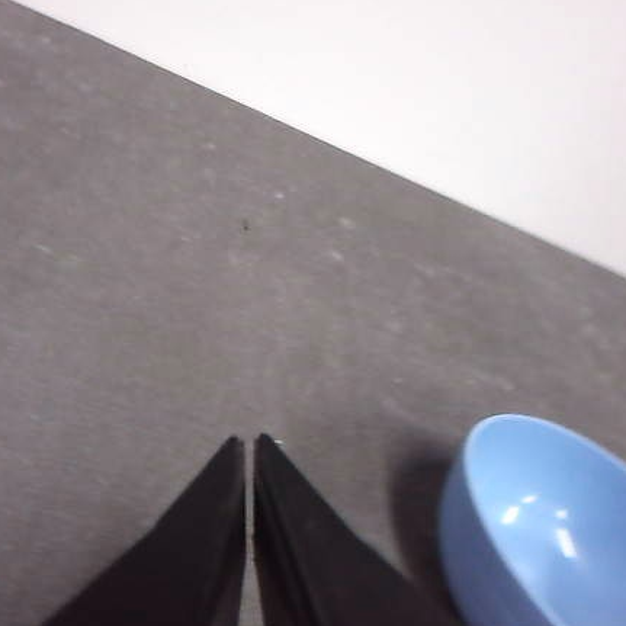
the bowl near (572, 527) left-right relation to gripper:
Right.
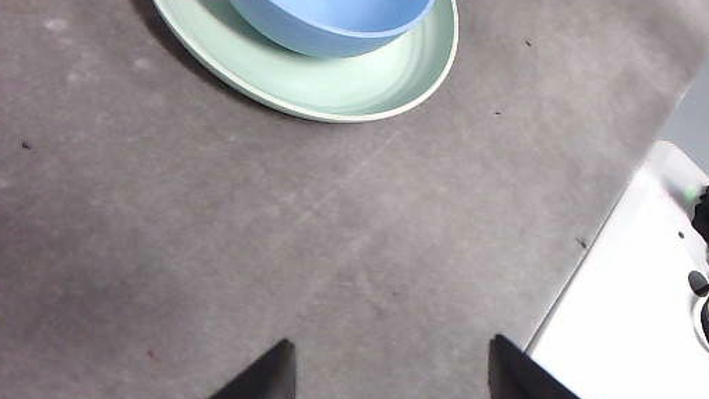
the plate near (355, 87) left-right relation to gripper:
Left.
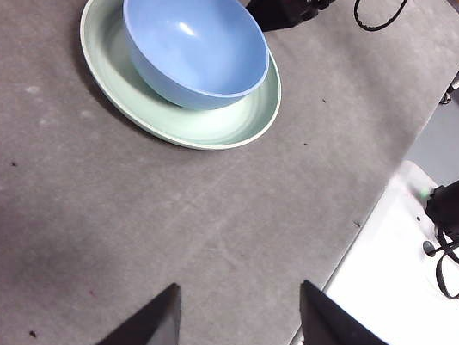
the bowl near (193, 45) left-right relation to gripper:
Left.
